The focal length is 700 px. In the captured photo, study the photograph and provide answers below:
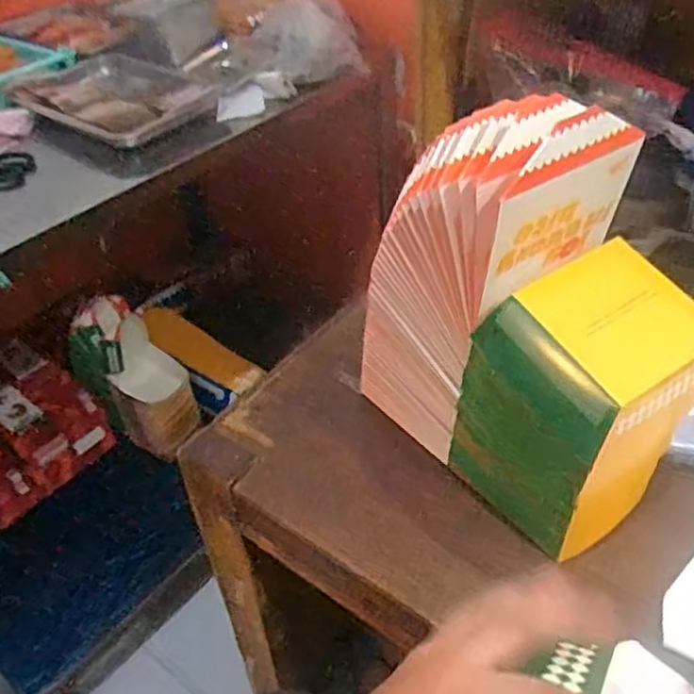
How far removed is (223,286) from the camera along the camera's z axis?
4.600ft

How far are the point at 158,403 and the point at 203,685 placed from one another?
50.8 cm

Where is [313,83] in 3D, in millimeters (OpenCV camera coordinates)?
(-48, -380, 1011)

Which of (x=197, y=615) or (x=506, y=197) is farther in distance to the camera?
(x=197, y=615)

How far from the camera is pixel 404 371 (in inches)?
21.19

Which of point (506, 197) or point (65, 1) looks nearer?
point (506, 197)

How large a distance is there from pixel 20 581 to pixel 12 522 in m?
0.10

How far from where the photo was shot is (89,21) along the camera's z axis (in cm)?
112.6

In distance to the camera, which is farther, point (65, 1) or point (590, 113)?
point (65, 1)

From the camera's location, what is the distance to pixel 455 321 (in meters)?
0.46

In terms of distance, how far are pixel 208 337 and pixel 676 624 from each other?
1.07 meters

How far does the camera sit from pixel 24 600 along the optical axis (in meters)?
1.24

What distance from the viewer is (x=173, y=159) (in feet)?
3.01

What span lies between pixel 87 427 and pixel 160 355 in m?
0.19

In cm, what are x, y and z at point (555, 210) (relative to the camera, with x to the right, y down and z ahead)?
(11.8, -7.7, 39.7)

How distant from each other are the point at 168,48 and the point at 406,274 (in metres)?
0.72

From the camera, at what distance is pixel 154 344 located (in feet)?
4.13

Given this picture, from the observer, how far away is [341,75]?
40.81 inches

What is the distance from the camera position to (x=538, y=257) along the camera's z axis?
42.5cm

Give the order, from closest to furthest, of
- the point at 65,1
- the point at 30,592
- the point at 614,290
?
the point at 614,290
the point at 65,1
the point at 30,592

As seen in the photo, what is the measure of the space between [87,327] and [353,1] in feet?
2.23

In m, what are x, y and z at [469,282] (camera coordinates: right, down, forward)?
(0.074, -0.039, 0.425)

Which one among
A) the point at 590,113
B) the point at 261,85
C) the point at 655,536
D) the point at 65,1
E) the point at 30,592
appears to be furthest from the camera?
the point at 30,592
